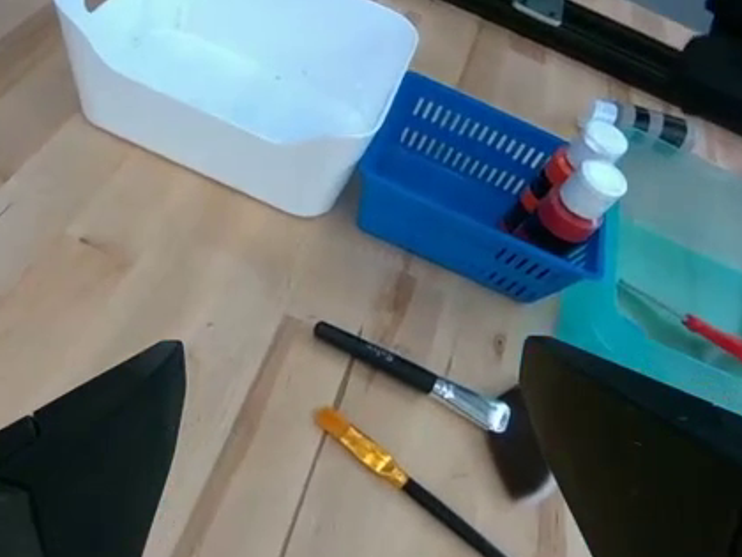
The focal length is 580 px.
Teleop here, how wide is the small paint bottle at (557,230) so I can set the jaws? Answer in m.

0.032 metres

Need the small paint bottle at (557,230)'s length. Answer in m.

0.058 metres

